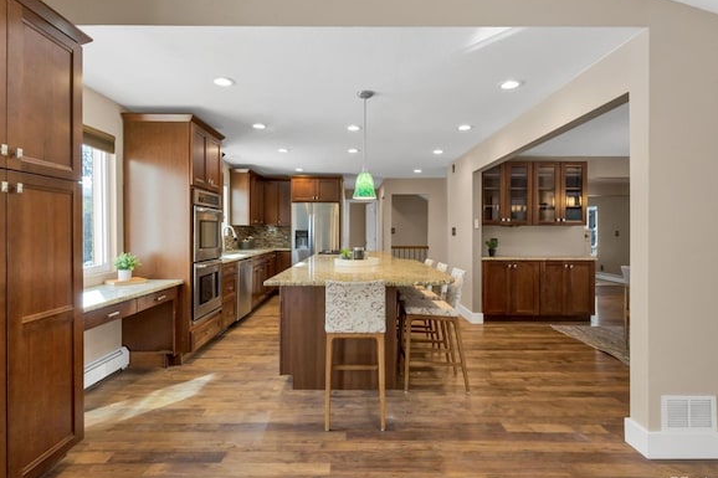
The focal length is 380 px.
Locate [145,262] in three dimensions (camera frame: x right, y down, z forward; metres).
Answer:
(-1.98, 0.21, 3.47)

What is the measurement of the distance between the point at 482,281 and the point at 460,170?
68.1 inches

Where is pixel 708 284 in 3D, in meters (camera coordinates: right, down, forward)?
(1.94, 0.25, 2.13)

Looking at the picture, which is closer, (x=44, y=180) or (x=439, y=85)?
(x=44, y=180)

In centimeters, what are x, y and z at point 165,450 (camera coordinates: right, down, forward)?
(-110, 120, 217)

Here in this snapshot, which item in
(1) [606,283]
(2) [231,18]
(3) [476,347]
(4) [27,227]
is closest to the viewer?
(4) [27,227]

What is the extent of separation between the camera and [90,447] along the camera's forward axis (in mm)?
2198

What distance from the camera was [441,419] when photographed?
2.53 meters

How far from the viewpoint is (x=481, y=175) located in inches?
206

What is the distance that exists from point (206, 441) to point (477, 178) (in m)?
4.39

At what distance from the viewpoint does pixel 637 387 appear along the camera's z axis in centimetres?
223

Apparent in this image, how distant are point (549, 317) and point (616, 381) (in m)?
2.25

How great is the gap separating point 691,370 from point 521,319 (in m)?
3.27

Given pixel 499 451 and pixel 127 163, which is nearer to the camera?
pixel 499 451

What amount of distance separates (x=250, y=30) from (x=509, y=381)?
126 inches

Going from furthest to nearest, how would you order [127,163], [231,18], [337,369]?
1. [127,163]
2. [337,369]
3. [231,18]

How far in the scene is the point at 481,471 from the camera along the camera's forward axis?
2.01 m

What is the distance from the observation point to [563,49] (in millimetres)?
2371

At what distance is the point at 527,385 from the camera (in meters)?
3.09

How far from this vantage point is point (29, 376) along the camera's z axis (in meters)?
1.70

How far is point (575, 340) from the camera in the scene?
433cm

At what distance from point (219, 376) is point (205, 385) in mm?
180

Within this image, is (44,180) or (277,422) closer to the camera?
(44,180)
